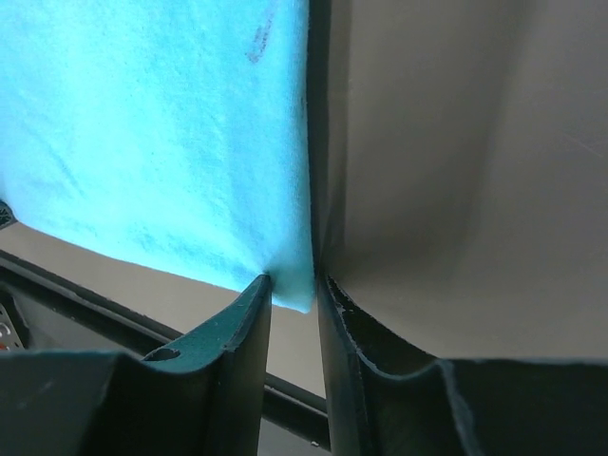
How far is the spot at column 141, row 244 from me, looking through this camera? The camera is 0.18m from the spot at column 141, row 244.
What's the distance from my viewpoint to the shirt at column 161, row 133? Approximately 0.14m.
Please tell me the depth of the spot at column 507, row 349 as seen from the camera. I'd say 0.13m.
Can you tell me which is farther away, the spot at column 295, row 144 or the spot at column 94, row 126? The spot at column 94, row 126 is more distant.
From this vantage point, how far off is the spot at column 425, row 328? That's 0.14m.
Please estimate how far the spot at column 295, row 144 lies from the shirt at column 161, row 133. Straight line: 0.06m.
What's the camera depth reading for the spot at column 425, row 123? 0.11m from the camera.
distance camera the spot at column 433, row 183 The depth is 0.11m.
